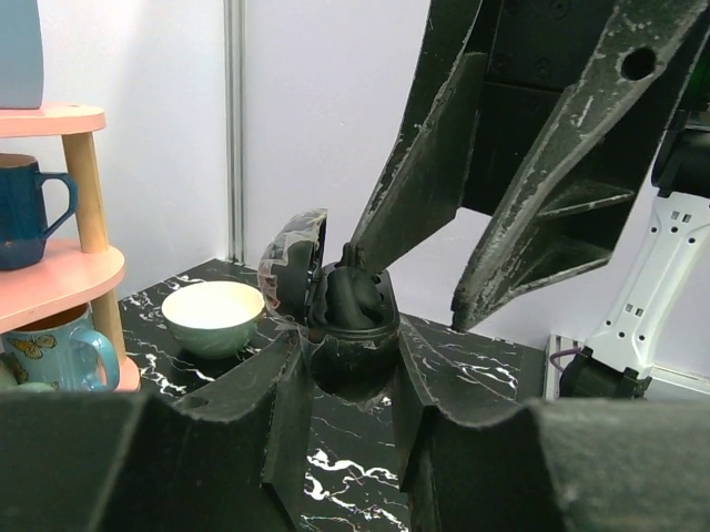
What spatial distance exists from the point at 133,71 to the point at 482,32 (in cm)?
74.7

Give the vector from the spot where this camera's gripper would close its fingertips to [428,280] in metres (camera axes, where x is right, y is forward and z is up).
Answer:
(0.149, 0.732, -0.003)

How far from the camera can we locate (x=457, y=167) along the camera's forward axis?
15.8 cm

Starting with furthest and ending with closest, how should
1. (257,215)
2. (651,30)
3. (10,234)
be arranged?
(257,215) > (10,234) > (651,30)

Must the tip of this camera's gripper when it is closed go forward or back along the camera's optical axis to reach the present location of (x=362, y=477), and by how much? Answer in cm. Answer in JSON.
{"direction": "forward", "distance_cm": 34.2}

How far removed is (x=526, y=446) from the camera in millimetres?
37

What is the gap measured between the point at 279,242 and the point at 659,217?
473 mm

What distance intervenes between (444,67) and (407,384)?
99mm

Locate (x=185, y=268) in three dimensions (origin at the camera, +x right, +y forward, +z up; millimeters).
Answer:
(-374, 945, 3)

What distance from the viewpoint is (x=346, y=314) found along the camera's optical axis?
0.341 ft

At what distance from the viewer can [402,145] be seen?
131 millimetres

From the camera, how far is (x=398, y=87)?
79.0 cm

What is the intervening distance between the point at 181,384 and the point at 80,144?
33.3cm

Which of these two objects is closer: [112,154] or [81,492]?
[81,492]

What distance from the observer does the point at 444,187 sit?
0.508 ft

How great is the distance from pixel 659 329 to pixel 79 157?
653mm

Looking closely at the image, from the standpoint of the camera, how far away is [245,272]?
972mm

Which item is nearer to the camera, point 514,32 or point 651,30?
point 651,30

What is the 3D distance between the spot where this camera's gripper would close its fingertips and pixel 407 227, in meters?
0.039

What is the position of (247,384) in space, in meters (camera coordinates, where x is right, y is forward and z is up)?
(-0.021, 0.085, -0.022)

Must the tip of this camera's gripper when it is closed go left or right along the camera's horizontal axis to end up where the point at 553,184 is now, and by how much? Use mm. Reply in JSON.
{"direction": "right", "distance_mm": 52}

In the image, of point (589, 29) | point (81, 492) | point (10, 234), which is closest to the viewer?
point (81, 492)

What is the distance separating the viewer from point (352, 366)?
10.1 centimetres

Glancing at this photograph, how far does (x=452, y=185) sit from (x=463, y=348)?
64.0 centimetres

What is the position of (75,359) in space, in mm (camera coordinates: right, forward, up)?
(-313, 477, -100)

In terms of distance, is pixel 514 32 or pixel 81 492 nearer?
pixel 81 492

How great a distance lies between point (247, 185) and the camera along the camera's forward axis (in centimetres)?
99.7
